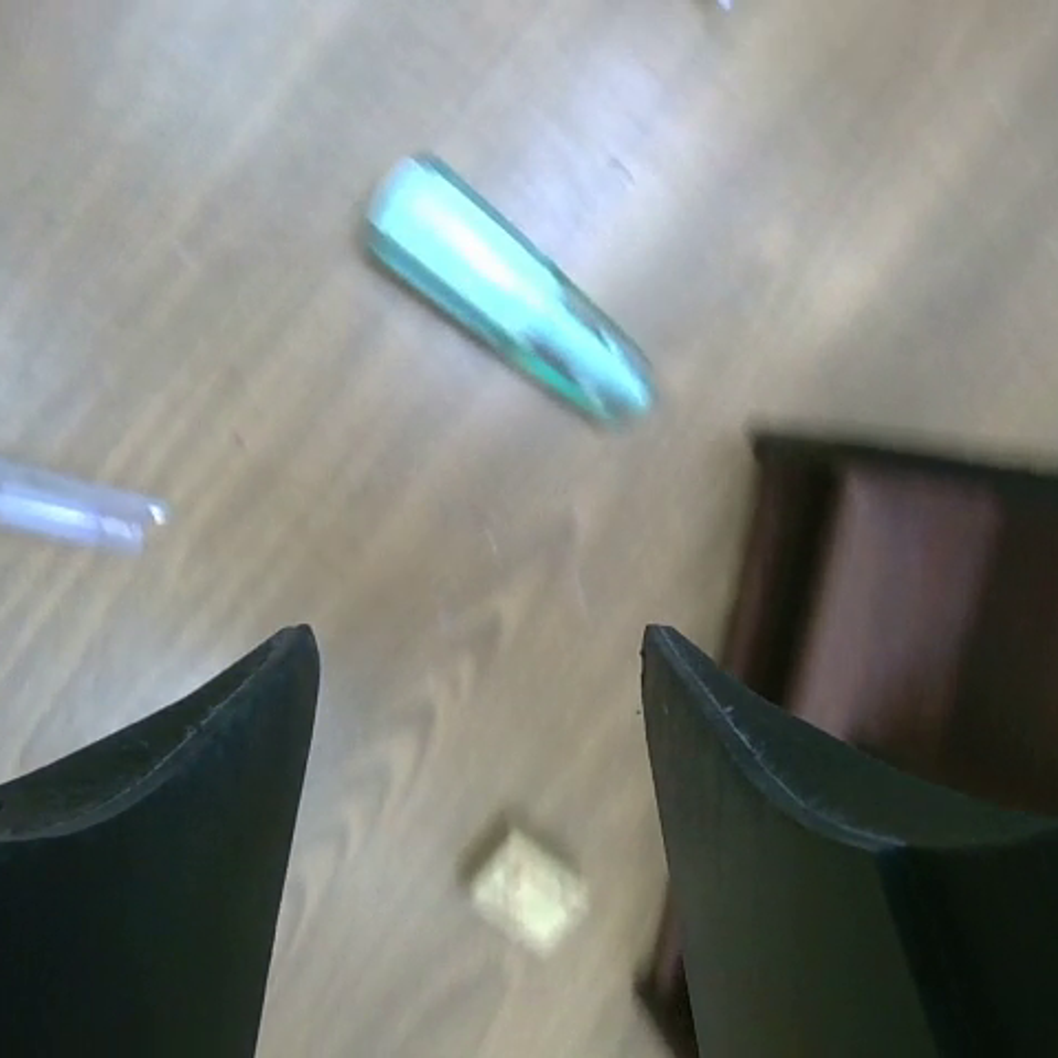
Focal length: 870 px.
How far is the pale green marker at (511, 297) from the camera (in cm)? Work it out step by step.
Real size ≈ 2.7 cm
Endpoints: (474, 340), (546, 259)
Size in pixels = √((546 - 474)² + (340 - 259)²) = 108 px
Distance from the camera = focal length × real size / size in pixels = 870 × 2.7 / 108 = 21.8 cm
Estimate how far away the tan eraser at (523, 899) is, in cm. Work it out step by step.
Real size ≈ 2.6 cm
Endpoints: (501, 928), (558, 855)
Size in pixels = √((558 - 501)² + (928 - 855)²) = 93 px
Distance from the camera = focal length × real size / size in pixels = 870 × 2.6 / 93 = 24.3 cm
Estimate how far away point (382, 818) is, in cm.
24.1
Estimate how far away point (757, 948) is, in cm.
7.8
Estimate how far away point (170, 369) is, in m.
0.206
